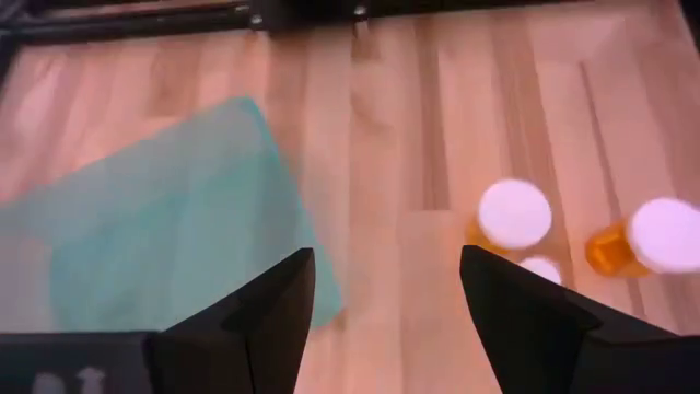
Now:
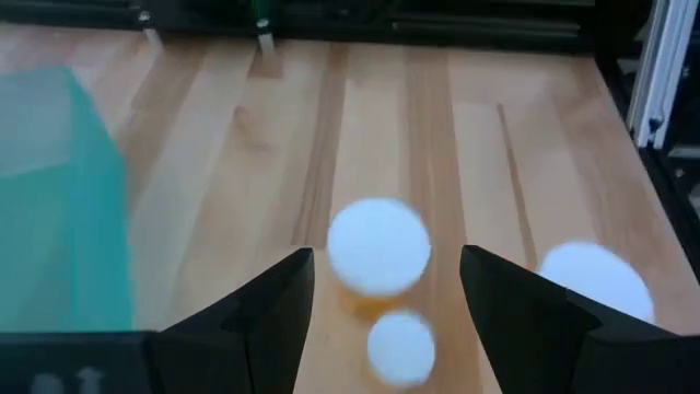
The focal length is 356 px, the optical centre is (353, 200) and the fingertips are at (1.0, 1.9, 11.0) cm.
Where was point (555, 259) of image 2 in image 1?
[643, 218]
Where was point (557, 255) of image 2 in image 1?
[645, 214]
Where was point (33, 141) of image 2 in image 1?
[218, 149]
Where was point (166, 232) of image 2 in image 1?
[329, 206]
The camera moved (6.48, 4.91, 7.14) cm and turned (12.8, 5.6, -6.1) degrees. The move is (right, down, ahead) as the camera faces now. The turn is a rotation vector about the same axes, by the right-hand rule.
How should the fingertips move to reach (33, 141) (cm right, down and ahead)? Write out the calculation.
Match in image 1: (218, 149)
Lens distortion: small
With the camera's turn undone = (218, 149) rotated by (-12.8, -5.6, 6.1) degrees = (181, 212)
Shift in x = 181 - 33 = 148 px
Pixels from centre = 181 - 353 = -172 px
Depth = (focal length * move right - pixels from centre * move ahead) / shift = (356 * 6.48 - (-172) * 7.14) / 148 = (2306.88 - (-1228.08)) / 148 = 3534.96 / 148 = 23.9 cm
Right of the camera: about -21.8 cm
Down from the camera: about -4.0 cm
Offset = (right, down, depth) - fingertips = (-21.8, -4.0, 23.9) - (1.0, 1.9, 11.0) = (-22.8, -5.9, 12.9) cm
Would the fingertips close on that exact spot? no
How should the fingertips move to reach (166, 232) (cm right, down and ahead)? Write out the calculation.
Match in image 1: (329, 206)
Lens distortion: small
With the camera's turn undone = (329, 206) rotated by (-12.8, -5.6, 6.1) degrees = (288, 283)
Shift in x = 288 - 166 = 122 px
Pixels from centre = 288 - 353 = -65 px
Depth = (focal length * move right - pixels from centre * move ahead) / shift = (356 * 6.48 - (-65) * 7.14) / 122 = (2306.88 - (-464.1)) / 122 = 2770.98 / 122 = 22.7 cm
Right of the camera = (x - centre x) * depth / focal length = (166 - 353) * 22.7 / 356 = -11.9 cm
Down from the camera = (y - centre y) * depth / focal length = (232 - 200) * 22.7 / 356 = 2.0 cm
Offset = (right, down, depth) - fingertips = (-11.9, 2.0, 22.7) - (1.0, 1.9, 11.0) = (-12.9, 0.1, 11.7) cm
Would the fingertips close on that exact spot? no
